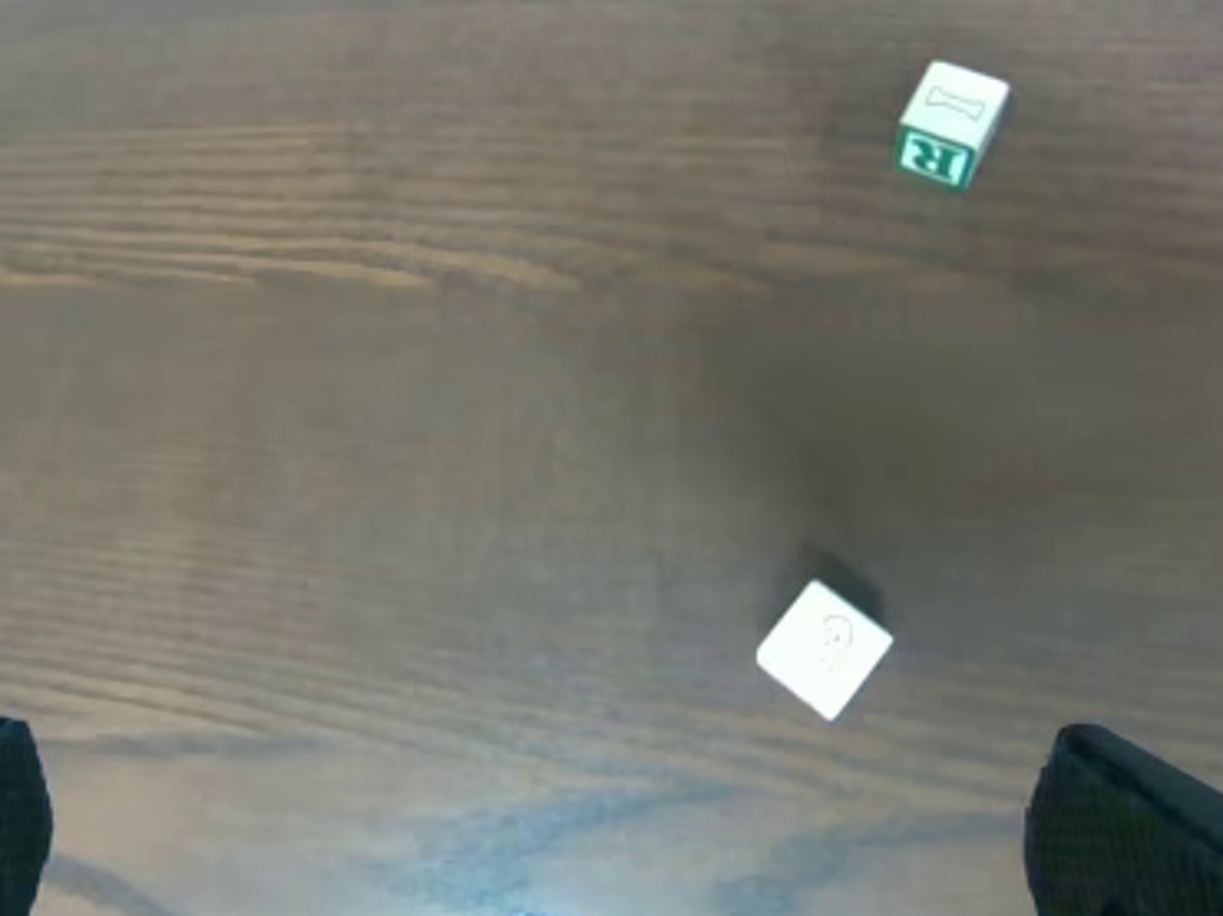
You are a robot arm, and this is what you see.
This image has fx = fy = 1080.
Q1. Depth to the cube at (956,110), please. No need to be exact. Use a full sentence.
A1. Relative to the camera, the cube at (956,110) sits at a depth of 39 cm.

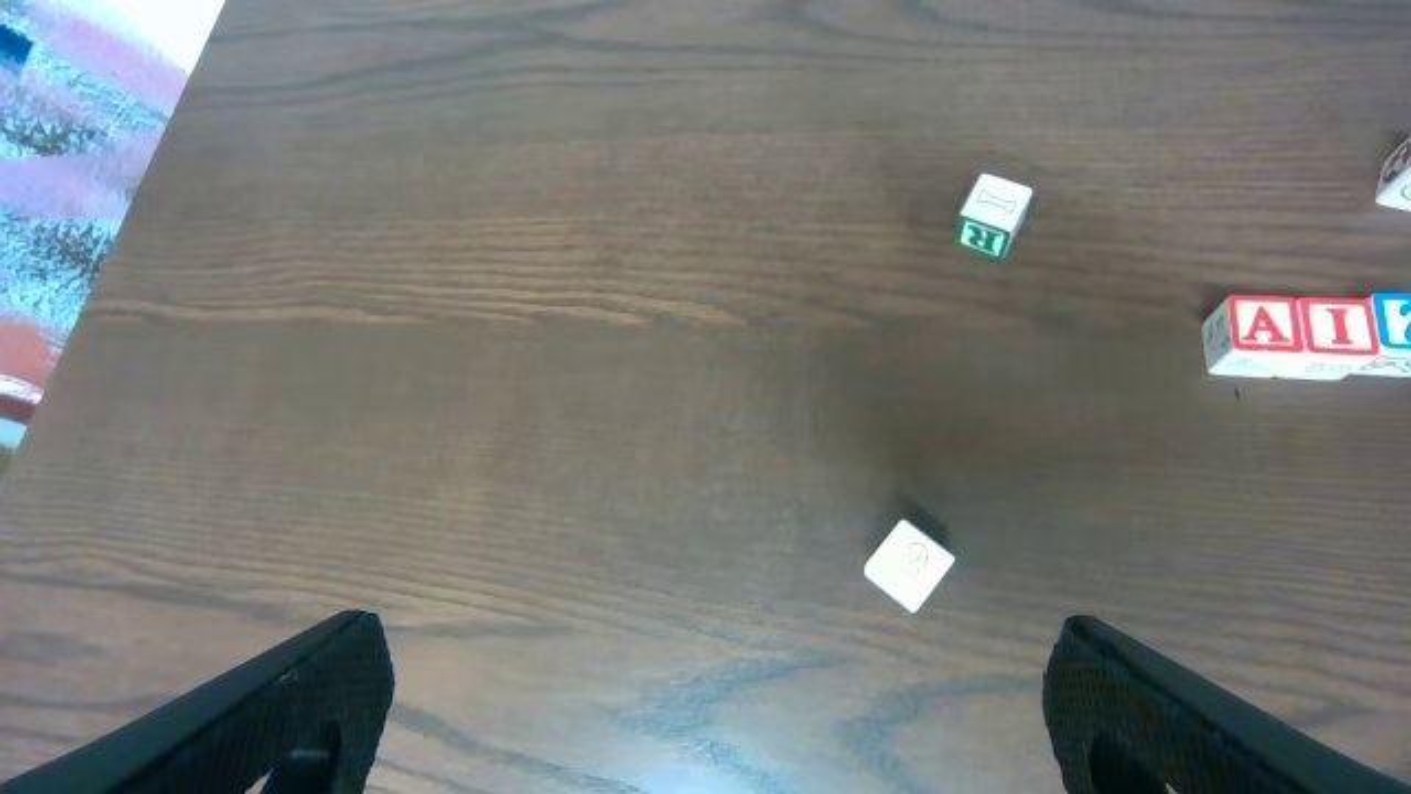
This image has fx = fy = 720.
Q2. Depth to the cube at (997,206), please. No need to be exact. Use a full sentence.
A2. Relative to the camera, the cube at (997,206) sits at a depth of 39 cm.

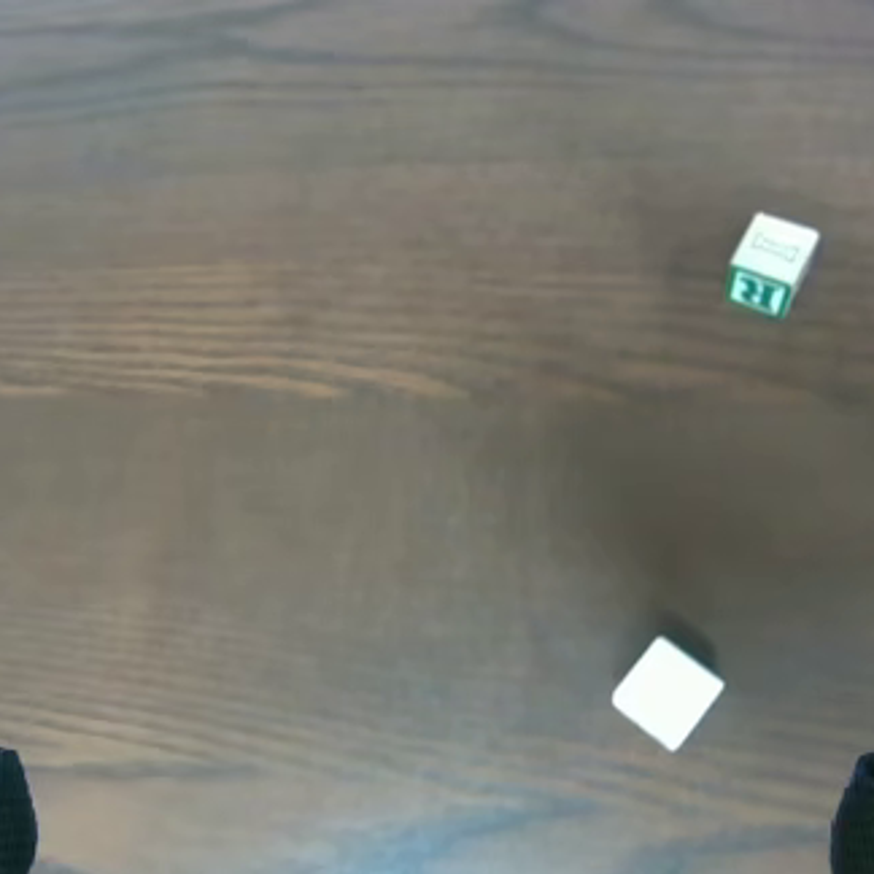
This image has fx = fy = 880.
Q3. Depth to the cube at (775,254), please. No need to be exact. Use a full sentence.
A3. Relative to the camera, the cube at (775,254) sits at a depth of 39 cm.

